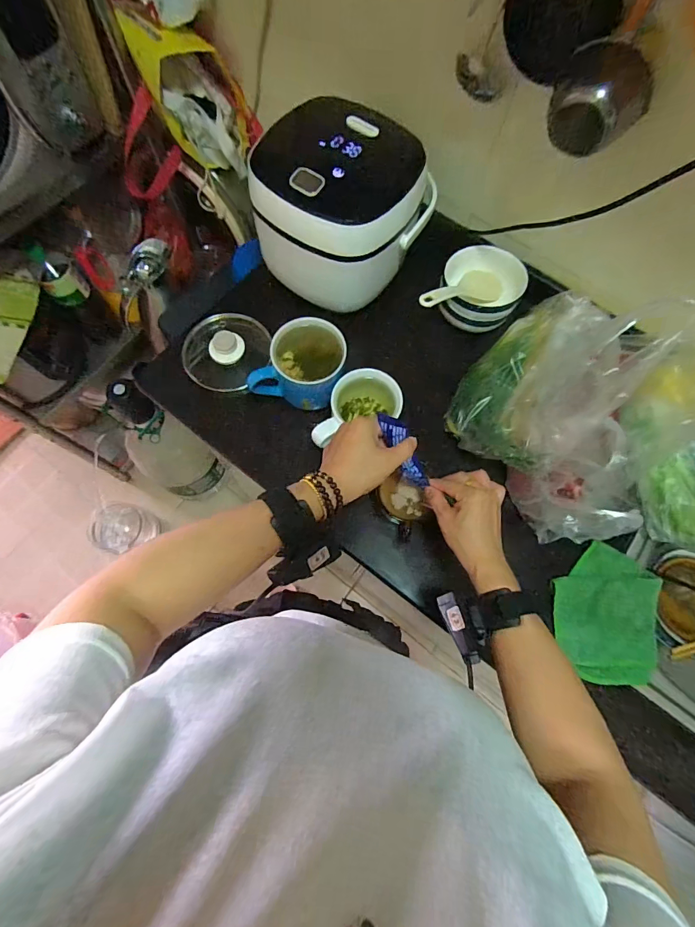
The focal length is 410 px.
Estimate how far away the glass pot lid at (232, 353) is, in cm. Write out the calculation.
Opposite edges: (181, 353), (269, 353)
Real span ≈ 13.7 cm
Span in pixels = 269 − 181 = 88 px
Distance = focal length × real span / span in pixels = 410 × 13.7 / 88 = 63.8 cm
